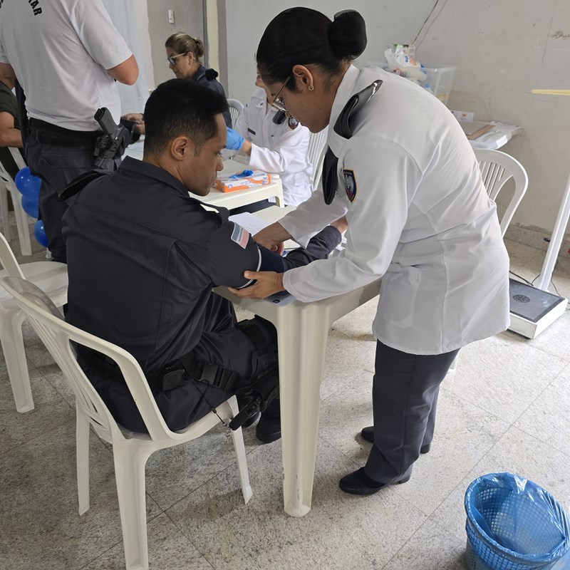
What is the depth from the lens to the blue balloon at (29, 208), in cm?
242.8
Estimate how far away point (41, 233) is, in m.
2.338
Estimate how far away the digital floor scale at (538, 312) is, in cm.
231.1
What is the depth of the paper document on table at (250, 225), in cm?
156.4
